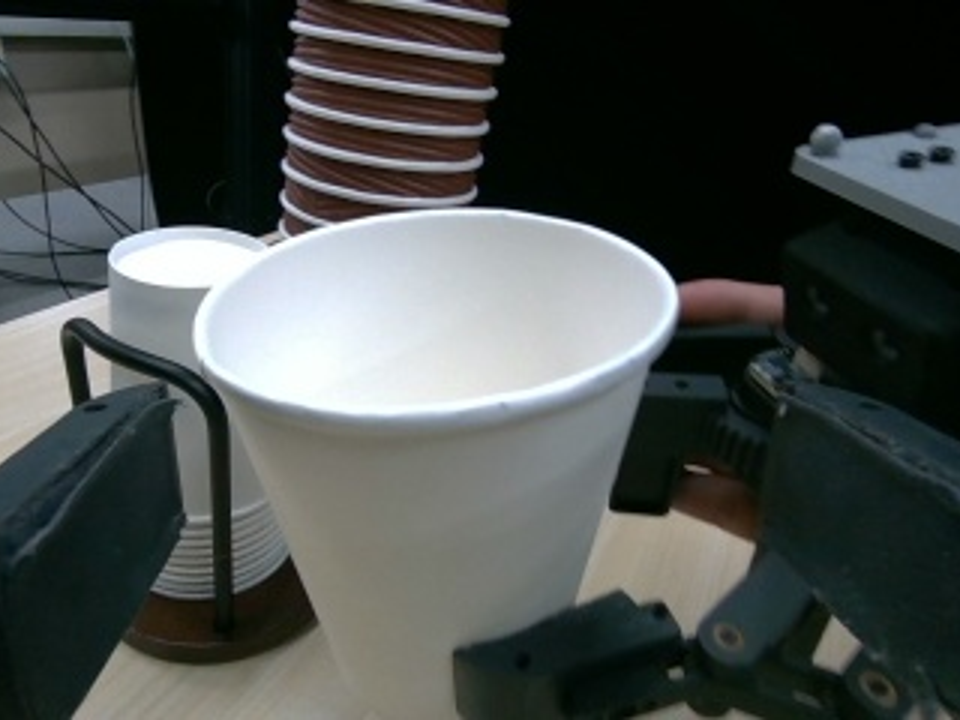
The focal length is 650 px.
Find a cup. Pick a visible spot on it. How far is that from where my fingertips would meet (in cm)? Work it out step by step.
Where the fingertips would meet: pixel (474, 403), depth ≈ 11.4 cm
Cup: pixel (430, 343), depth ≈ 13.4 cm
Forward = object depth − fingertip depth = 13.4 − 11.4 = 2.0 cm
Right of the fingertips ≈ -0.7 cm
Down from the fingertips ≈ -1.1 cm
Straight-line distance = √(forward² + right² + down²) = √(2.0² + (-0.7)² + (-1.1)²) = 2.4 cm
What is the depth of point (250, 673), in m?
0.248
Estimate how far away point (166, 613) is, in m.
0.251
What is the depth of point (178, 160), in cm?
138.1
